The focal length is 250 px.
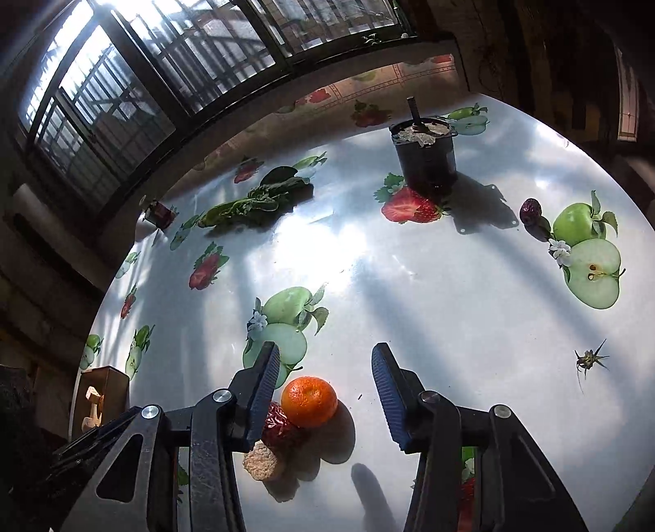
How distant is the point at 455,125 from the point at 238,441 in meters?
0.396

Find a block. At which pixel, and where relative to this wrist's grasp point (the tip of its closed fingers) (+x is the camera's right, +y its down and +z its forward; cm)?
(264, 460), offset (-3.8, 7.6, -0.2)

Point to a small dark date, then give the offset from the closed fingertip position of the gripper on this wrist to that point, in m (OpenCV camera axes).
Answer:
(530, 211), offset (0.163, -0.093, 0.014)

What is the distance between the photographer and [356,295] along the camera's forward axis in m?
0.190

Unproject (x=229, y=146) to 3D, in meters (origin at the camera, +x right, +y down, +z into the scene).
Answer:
(-0.208, -0.303, 0.472)

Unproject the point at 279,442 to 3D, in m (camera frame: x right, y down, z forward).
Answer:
(-0.026, 0.096, 0.127)

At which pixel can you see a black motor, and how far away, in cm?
(426, 160), 19.1 cm

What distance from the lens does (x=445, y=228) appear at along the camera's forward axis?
0.189 metres

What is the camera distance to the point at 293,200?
309 millimetres

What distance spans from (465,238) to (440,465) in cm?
17.6

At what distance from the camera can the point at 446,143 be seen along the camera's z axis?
17.9 cm

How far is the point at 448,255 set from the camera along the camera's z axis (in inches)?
6.82

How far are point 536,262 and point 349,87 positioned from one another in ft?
1.376

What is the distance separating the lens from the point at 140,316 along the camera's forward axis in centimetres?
33.6

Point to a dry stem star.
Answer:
[590, 360]

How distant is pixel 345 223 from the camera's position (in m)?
0.242

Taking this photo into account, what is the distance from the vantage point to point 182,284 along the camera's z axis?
319 mm

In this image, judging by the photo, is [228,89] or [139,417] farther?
[228,89]

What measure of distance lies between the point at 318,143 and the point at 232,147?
217 mm
